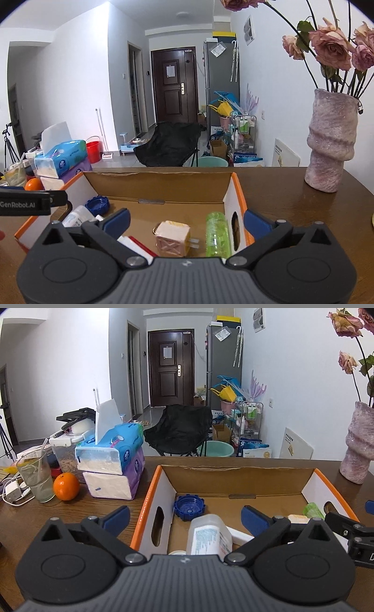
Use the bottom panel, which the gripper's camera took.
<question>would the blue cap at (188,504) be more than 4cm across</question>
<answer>yes</answer>
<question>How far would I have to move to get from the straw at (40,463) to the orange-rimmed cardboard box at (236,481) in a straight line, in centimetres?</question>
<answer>43.0cm</answer>
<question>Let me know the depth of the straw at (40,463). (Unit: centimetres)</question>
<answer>29.5cm</answer>
